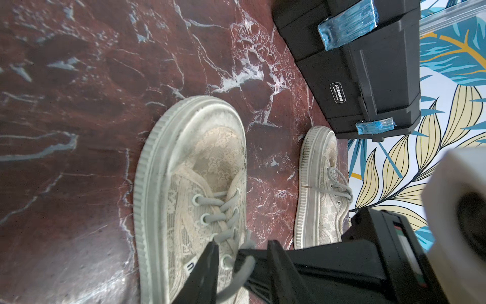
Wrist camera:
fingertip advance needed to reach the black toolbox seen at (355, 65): 27 centimetres.
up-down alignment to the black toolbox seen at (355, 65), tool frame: Up: 8 centimetres.
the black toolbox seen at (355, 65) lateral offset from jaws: Right: 20 centimetres.
